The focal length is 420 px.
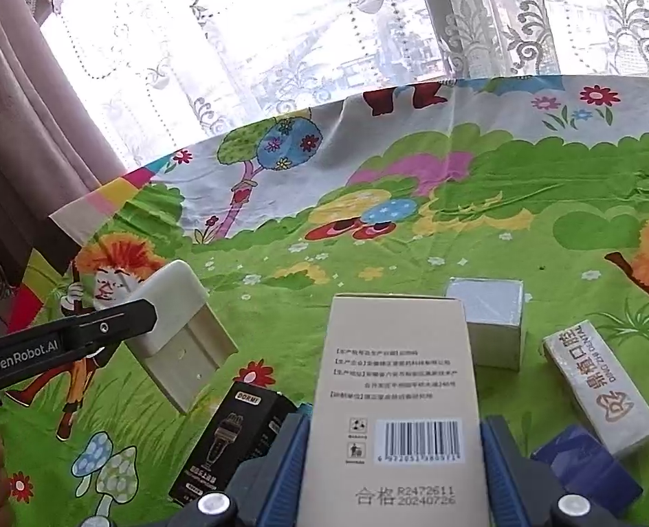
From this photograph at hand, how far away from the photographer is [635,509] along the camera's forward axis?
12.6 centimetres

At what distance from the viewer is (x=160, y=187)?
58.5cm

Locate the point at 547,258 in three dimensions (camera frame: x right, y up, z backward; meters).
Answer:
(0.157, 0.006, -0.271)

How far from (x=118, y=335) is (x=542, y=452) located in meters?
0.214

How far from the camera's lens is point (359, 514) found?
9.0 centimetres

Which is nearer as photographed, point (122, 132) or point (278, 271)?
point (278, 271)

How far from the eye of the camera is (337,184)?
489mm

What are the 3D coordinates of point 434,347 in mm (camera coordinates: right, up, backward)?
(34, -26, -128)

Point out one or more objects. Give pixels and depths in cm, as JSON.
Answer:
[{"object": "barcode", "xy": [396, 427], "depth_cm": 10.8}, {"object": "grey-white cube box", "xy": [489, 325], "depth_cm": 19.9}, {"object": "blue box", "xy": [584, 475], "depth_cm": 13.3}, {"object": "black applicator box", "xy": [230, 442], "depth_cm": 20.8}]

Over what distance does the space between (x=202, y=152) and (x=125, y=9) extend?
12.93 inches

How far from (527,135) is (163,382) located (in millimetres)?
388

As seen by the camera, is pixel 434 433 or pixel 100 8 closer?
pixel 434 433

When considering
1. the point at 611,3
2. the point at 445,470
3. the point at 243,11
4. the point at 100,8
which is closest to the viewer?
the point at 445,470

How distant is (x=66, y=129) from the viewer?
60.1 cm

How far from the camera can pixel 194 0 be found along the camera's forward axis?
20.63 inches

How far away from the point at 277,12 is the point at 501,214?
43.6cm

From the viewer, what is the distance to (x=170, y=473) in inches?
10.10

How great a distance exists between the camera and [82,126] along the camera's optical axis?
2.057ft
